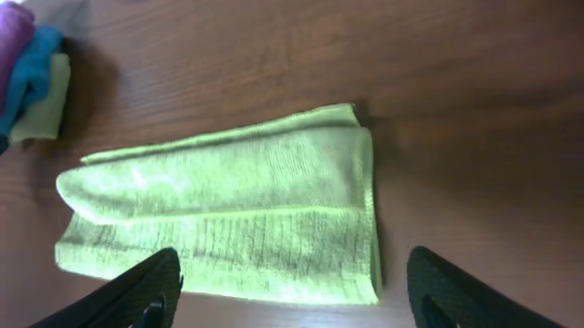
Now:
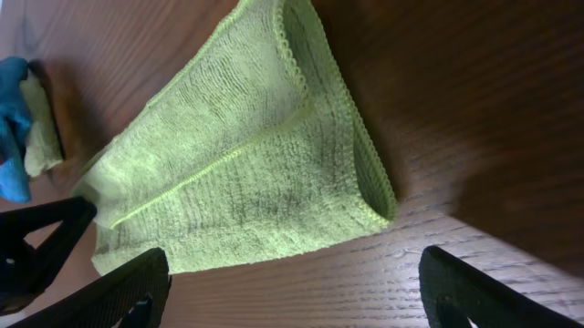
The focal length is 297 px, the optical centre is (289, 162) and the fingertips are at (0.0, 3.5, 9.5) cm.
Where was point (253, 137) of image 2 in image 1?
[304, 206]
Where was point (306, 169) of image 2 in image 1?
[329, 243]
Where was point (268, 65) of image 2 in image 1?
[337, 166]
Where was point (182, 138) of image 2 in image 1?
[229, 180]
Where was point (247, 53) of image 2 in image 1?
[323, 151]
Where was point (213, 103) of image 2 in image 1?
[274, 168]
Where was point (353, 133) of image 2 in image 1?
[371, 233]
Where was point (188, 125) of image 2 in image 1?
[242, 173]
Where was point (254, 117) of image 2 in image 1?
[307, 192]
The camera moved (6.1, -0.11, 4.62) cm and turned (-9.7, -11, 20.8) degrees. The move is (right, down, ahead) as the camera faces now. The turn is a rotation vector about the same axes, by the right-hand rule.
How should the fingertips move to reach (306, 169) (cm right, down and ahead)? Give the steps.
Match in image 1: (329, 243)
Lens distortion: small
With the camera's turn undone = (329, 243) rotated by (9.7, 11, -20.8) degrees = (405, 164)
Parallax in x = 405 - 306 = 99 px
Pixels from centre = 405 - 289 = 116 px
Depth = (focal length * move right - pixels from centre * move ahead) / parallax = (297 * 6.1 - 116 * 4.62) / 99 = (1811.7 - 535.92) / 99 = 1275.78 / 99 = 12.9 cm
Right of the camera = (x - centre x) * depth / focal length = (306 - 289) * 12.9 / 297 = 0.7 cm
Down from the camera = (y - centre y) * depth / focal length = (169 - 162) * 12.9 / 297 = 0.3 cm
Offset = (right, down, depth) - fingertips = (0.7, 0.3, 12.9) - (0.0, 3.5, 9.5) = (0.7, -3.2, 3.4) cm
Is that point where the fingertips would close? no
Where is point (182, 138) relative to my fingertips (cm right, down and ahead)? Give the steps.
Match in image 1: (229, 180)
Lens distortion: small
With the camera's turn undone = (229, 180) rotated by (9.7, 11, -20.8) degrees = (287, 140)
Parallax in x = 287 - 182 = 105 px
Pixels from centre = 287 - 289 = -2 px
Depth = (focal length * move right - pixels from centre * move ahead) / parallax = (297 * 6.1 - (-2) * 4.62) / 105 = (1811.7 - (-9.24)) / 105 = 1820.94 / 105 = 17.3 cm
Right of the camera = (x - centre x) * depth / focal length = (182 - 289) * 17.3 / 297 = -6.2 cm
Down from the camera = (y - centre y) * depth / focal length = (138 - 162) * 17.3 / 297 = -1.4 cm
Offset = (right, down, depth) - fingertips = (-6.2, -1.4, 17.3) - (0.0, 3.5, 9.5) = (-6.2, -4.9, 7.8) cm
Is that point where the fingertips would close? no
